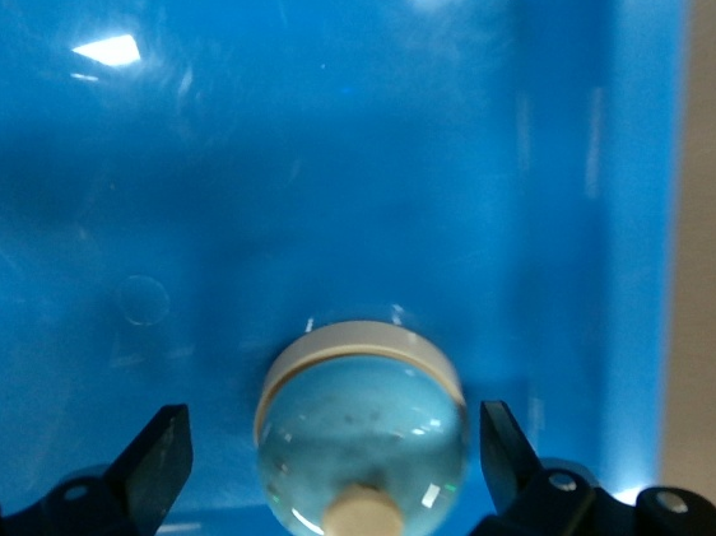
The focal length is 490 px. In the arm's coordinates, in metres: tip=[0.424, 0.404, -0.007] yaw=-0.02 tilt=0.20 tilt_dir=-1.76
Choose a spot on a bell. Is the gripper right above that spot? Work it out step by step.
Bell: pixel (361, 415)
Going straight down, the gripper lands at: (334, 411)
Gap right in the image: about 0.011 m
Gap up in the image: about 0.022 m
Image right, in the arm's axes = (cos(yaw), sin(yaw)) = (cos(-0.02), sin(-0.02)) = (1.000, -0.020)
Image up, in the arm's axes = (-sin(yaw), cos(yaw)) = (0.020, 1.000)
Move = gap right * image right + gap up * image up = 0.011 * (1.000, -0.020) + 0.022 * (0.020, 1.000) = (0.011, 0.022) m
Target = tip + move = (0.424, 0.404) + (0.011, 0.022) = (0.435, 0.426) m
Length of the move = sqrt(0.011^2 + 0.022^2) = 0.025 m
Lined up (within 0.02 m)? 0.025 >= 0.02, so no
